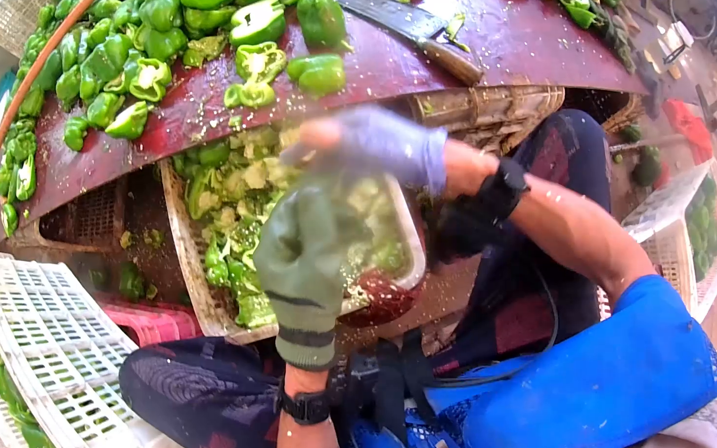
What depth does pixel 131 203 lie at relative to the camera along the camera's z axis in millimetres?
733

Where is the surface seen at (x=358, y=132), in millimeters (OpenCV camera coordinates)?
(1, -72, 231)

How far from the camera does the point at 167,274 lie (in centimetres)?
71.1

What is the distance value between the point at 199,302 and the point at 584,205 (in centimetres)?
51.6

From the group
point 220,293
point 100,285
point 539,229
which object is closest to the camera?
point 539,229

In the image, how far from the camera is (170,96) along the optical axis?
388mm

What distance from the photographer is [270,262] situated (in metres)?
0.211

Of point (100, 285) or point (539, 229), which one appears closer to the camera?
point (539, 229)

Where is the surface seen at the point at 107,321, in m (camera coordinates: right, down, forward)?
(-0.480, 0.187, 0.404)

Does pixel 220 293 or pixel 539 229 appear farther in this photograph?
pixel 220 293

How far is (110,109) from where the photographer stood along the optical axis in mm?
365

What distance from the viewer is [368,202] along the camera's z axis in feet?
1.492

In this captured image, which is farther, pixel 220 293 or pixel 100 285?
pixel 100 285

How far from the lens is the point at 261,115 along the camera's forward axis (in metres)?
0.373

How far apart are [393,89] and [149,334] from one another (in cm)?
58.7

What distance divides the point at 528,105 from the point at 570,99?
0.607 m

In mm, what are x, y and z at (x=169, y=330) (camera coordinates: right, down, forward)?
(-388, 220, 502)

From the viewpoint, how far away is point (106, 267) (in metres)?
0.701

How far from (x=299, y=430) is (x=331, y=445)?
4.5 cm

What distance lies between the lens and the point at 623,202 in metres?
0.717

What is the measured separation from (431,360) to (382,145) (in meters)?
0.251

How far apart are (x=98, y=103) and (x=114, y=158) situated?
0.121 m

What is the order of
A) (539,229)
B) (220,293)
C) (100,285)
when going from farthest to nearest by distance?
(100,285), (220,293), (539,229)
